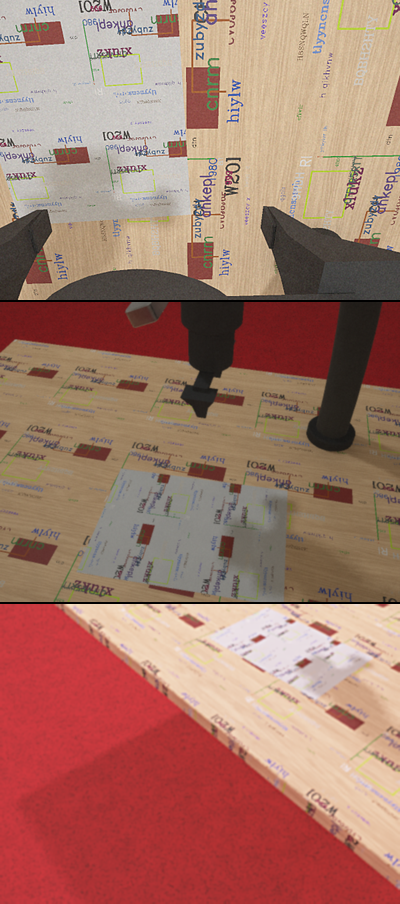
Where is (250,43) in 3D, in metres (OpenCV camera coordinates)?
(0.049, -0.104, 0.286)

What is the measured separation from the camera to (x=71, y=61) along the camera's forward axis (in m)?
0.28

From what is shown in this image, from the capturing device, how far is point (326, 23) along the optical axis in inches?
11.17

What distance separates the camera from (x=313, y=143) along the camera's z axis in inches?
13.07

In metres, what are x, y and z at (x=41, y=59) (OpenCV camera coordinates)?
(-0.156, -0.088, 0.277)

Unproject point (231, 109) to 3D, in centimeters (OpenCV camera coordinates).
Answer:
(3.3, -4.3, 31.0)

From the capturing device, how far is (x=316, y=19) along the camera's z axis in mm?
282

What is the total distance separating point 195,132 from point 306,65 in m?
0.13

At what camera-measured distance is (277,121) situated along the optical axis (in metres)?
0.32

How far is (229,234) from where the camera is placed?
1.229 ft

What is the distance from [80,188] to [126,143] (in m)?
0.08

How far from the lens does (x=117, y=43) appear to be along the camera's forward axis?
27.7cm

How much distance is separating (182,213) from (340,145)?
200 mm

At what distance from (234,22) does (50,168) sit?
252 millimetres

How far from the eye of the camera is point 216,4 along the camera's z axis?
27.0 cm

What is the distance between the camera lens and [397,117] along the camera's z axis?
32.6cm

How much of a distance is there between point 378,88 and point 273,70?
0.12 m
